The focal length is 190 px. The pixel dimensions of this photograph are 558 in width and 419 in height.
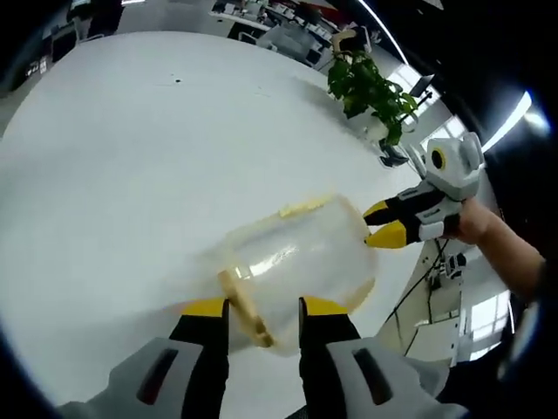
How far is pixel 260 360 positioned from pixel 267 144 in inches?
12.09

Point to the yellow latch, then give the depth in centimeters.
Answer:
[243, 307], 11.1 centimeters

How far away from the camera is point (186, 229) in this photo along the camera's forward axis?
0.576 ft

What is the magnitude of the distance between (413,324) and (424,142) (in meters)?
4.235

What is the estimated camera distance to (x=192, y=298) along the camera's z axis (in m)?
0.149

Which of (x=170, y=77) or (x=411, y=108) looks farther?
(x=411, y=108)

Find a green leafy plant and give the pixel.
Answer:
(366,87)

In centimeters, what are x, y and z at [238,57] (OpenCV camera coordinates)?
(-11.8, -51.8, 45.0)

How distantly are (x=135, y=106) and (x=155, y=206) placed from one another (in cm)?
19.3

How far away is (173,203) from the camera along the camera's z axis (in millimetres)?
179

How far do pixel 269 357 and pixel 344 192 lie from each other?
31.2 centimetres

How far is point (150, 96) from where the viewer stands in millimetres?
219

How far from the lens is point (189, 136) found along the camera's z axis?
0.226 m

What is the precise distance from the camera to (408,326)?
1.560 m

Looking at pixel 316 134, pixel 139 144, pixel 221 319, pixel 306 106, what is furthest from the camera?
pixel 306 106

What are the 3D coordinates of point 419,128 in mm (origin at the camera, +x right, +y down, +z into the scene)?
(3750, -2127, 3257)

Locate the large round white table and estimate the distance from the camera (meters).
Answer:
(131, 157), 0.170 meters

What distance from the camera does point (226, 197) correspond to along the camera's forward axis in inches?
8.47

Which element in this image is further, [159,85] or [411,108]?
[411,108]

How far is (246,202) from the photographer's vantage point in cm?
22.6
